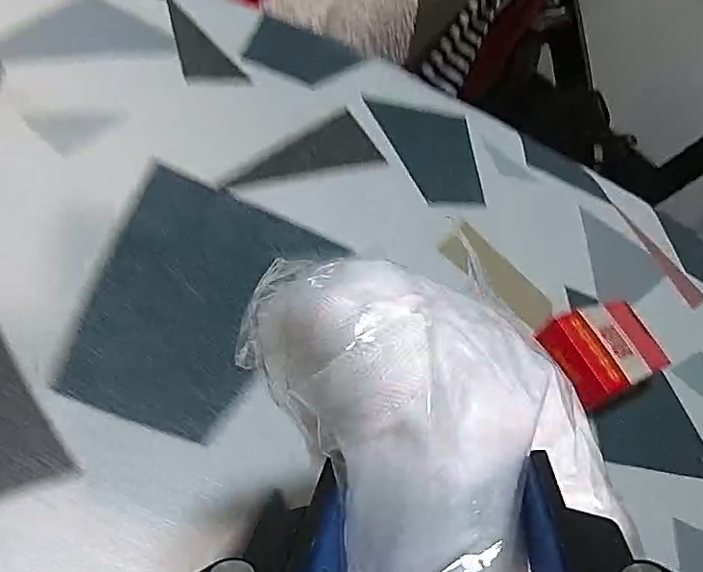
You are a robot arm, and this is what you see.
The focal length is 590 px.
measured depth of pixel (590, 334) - 32 cm
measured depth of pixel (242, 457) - 21 cm
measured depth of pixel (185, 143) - 32 cm
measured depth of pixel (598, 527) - 9 cm
